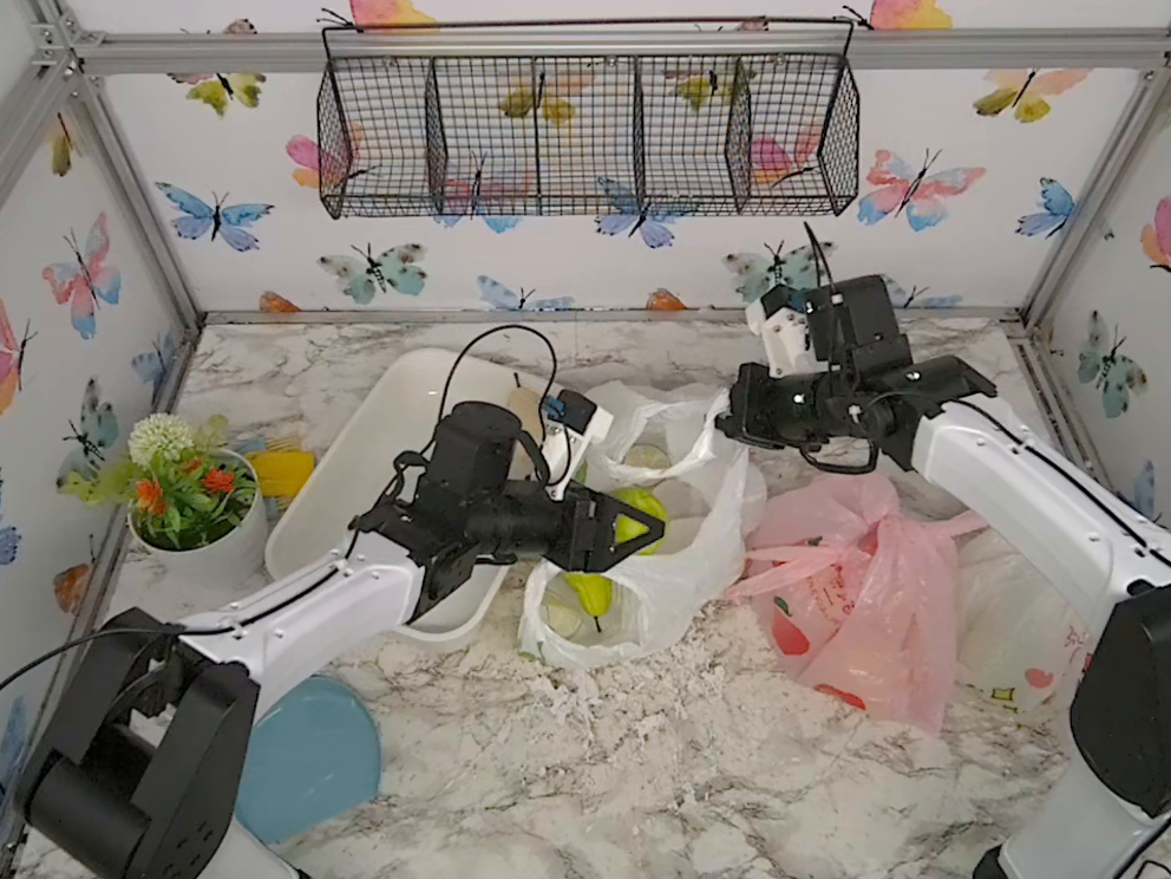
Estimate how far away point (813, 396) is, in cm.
73.6
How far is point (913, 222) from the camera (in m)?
1.17
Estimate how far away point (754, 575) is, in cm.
88.5
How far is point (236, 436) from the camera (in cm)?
110.8
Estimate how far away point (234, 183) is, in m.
1.11
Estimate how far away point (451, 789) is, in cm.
84.3
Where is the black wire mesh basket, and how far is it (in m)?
(394, 121), 0.998 m
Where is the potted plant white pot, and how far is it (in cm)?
(182, 484), 85.6 cm
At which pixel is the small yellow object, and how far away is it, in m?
(280, 473), 1.102 m
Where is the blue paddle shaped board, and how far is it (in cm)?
(335, 748), 86.2 cm
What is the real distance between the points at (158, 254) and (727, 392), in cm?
78.6
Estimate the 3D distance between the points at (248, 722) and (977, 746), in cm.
70.8
